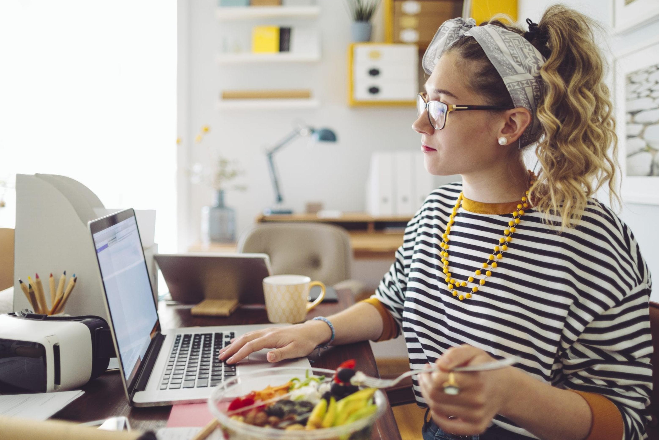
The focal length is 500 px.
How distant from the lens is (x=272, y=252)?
210 cm

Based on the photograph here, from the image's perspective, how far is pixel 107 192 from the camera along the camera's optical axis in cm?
341

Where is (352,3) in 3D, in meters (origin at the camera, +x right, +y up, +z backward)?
(0.16, 1.43, -3.26)

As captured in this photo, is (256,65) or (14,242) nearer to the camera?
(14,242)

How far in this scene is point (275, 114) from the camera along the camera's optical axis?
10.9 ft

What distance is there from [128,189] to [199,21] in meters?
1.22

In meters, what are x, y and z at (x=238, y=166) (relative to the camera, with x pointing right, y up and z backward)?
(-0.61, 0.36, -3.34)

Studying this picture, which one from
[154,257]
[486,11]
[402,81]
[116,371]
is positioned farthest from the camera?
[402,81]

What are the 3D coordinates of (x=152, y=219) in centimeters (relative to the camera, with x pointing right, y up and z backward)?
(-47, 0, -132)

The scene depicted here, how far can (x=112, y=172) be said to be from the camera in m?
3.39

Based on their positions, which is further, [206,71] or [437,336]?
[206,71]

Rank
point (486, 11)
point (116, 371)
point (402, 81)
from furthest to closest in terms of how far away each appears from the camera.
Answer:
point (402, 81)
point (486, 11)
point (116, 371)

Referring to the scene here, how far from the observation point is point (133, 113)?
11.0 feet

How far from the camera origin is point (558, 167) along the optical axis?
875 millimetres

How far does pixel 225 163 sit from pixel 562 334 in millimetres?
2675

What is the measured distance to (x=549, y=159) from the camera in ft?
2.90

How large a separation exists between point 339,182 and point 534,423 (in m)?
2.74

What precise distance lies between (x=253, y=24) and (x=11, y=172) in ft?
6.32

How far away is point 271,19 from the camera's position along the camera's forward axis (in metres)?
3.29

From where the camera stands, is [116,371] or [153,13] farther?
[153,13]

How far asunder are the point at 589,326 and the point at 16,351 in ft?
2.90

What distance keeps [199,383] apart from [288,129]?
268 cm

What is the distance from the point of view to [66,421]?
2.24 feet
